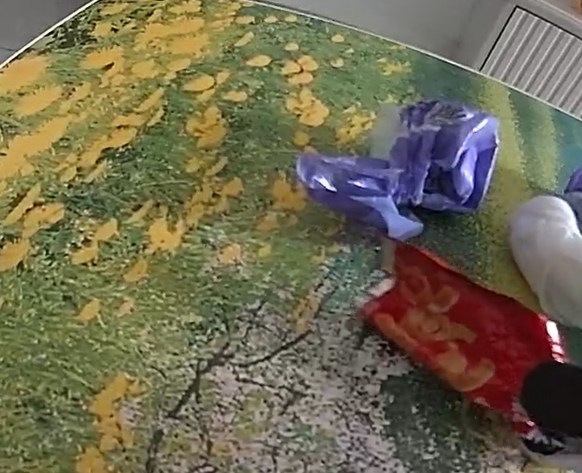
distance camera the spot at pixel (539, 127)
Use a full sentence. The spot at pixel (539, 127) is at a depth of 31.4 cm.
In this picture, how far from the camera is the table located at (15, 324)? Use a full sentence. Don't guess: give null if it isn't shown. The table located at (15, 324) sits 15.6 cm from the camera.
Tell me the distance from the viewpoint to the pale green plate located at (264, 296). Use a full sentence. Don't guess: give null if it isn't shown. null
Are the camera and the red snack wrapper located at (456, 333) separated by more than 20 cm? Don't guess: give null if it isn't shown. no
